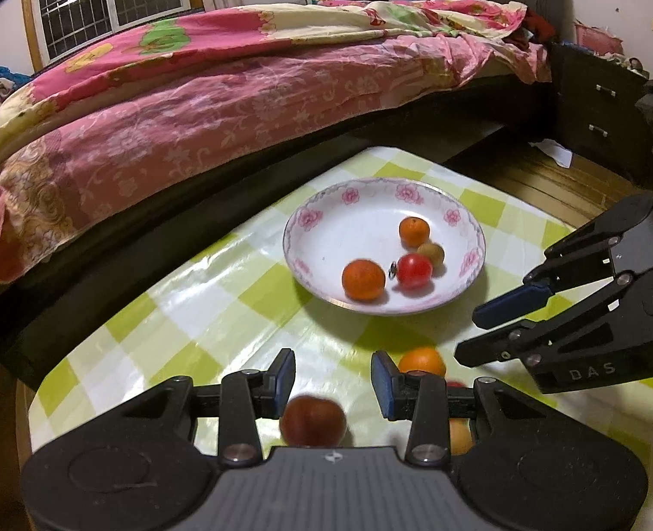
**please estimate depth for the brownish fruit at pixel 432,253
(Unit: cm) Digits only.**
26

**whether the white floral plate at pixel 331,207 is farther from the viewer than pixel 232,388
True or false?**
true

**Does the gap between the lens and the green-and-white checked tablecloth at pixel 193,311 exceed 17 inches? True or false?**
false

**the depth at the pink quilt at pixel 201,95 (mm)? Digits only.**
284

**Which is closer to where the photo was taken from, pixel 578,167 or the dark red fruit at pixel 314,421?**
dark red fruit at pixel 314,421

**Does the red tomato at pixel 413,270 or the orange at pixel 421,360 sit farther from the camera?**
red tomato

